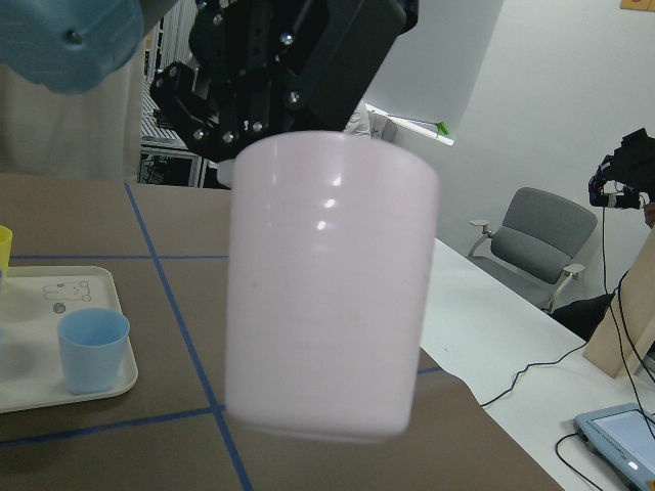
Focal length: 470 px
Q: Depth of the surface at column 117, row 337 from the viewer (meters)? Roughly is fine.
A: Approximately 0.58 m.
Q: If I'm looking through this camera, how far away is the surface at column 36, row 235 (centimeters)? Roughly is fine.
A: Approximately 86 cm.
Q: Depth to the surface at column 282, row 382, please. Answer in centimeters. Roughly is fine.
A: Approximately 18 cm.
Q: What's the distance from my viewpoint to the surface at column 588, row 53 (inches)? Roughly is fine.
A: Approximately 99 in.
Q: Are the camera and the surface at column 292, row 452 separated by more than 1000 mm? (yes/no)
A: No.
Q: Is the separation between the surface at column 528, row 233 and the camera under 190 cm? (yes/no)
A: No.
